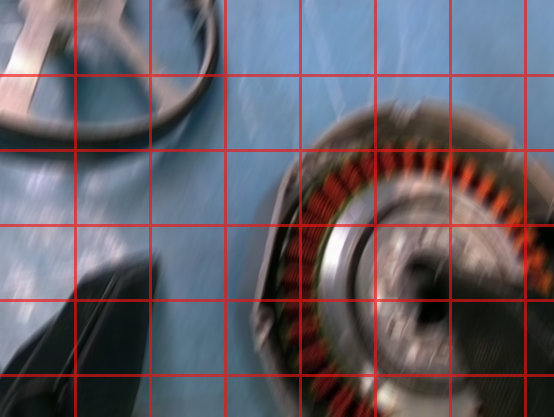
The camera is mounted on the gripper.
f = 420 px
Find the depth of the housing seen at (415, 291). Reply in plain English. Approximately 3.9 in.
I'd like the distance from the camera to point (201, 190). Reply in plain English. That's 4.7 in.
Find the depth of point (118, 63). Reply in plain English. That's 4.7 in.
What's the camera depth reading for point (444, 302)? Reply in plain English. Looks like 3.9 in.
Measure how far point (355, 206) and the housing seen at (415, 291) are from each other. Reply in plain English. roughly 0.9 in
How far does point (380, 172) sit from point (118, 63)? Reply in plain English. About 3.1 in, straight-line.
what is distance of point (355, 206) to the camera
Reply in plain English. Around 4.1 in.
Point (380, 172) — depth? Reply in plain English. 4.2 in.
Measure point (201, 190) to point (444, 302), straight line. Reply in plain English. Just about 2.7 in.
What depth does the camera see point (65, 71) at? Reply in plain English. 4.4 in from the camera.
